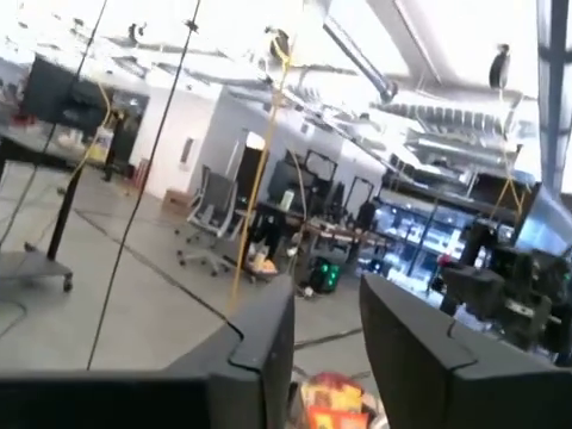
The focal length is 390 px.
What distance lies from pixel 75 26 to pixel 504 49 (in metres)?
4.621

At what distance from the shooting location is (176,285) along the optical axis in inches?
144.68

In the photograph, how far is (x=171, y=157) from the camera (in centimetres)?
612.6

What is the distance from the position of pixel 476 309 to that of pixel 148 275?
3.542 meters

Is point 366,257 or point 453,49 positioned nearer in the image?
point 453,49

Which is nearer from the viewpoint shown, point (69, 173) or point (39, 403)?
point (39, 403)

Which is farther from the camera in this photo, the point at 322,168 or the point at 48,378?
the point at 322,168

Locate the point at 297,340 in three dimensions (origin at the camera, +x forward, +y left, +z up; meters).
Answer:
(3.392, -0.100, -1.110)

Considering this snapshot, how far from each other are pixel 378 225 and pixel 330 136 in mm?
1457

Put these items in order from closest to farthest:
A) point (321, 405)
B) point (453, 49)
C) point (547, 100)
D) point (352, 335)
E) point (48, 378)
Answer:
point (48, 378) < point (321, 405) < point (547, 100) < point (453, 49) < point (352, 335)

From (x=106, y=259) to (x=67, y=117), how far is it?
1.600 m

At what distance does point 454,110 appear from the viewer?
172.38 inches

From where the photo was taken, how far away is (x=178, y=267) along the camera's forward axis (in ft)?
13.734

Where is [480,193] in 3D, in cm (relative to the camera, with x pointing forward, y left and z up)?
(505.3, -256.6, 27.3)

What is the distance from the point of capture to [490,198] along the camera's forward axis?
502.5 centimetres

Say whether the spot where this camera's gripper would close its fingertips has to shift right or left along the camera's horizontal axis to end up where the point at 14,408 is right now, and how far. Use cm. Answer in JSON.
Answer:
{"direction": "left", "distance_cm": 3.6}

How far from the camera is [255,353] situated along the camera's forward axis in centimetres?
6.3

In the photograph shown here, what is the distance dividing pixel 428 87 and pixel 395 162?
1204 millimetres

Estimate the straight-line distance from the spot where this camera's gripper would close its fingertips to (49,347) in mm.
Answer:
2441

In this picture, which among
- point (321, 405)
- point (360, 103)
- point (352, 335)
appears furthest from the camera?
point (360, 103)

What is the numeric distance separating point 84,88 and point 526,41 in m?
3.367

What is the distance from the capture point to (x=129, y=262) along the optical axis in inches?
151.18

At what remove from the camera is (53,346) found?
2.083 meters

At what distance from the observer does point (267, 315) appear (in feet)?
0.257

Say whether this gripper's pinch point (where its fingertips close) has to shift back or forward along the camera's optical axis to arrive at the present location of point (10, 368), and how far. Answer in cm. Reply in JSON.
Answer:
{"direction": "forward", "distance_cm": 168.7}

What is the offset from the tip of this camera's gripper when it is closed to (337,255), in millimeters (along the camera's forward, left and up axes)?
(5418, -732, -570)

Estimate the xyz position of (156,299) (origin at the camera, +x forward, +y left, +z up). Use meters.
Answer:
(3.222, 1.081, -0.714)
